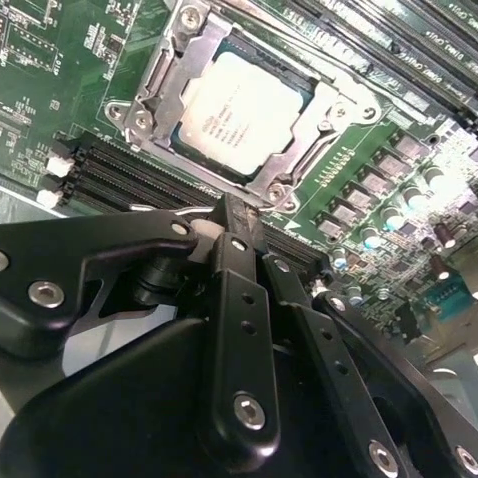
**Is the cpu near (248, 112)'s width under 0.09 m? Yes or no?**
yes

**I need the actual distance from the cpu near (248, 112) to the green motherboard near (0, 90), not the on-screen one. Give it in meters.**
0.112 m

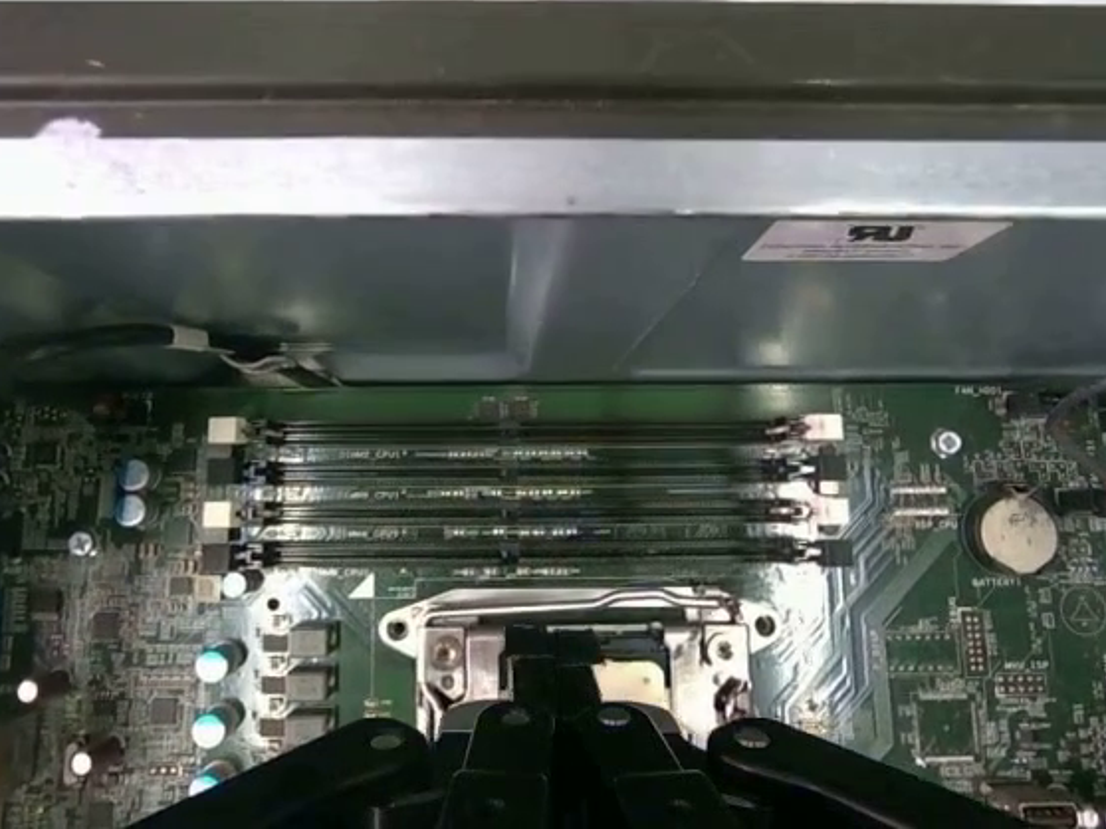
**Is the round coin battery near (1011, 524)'s width under 0.04 m? Yes or no?**
yes

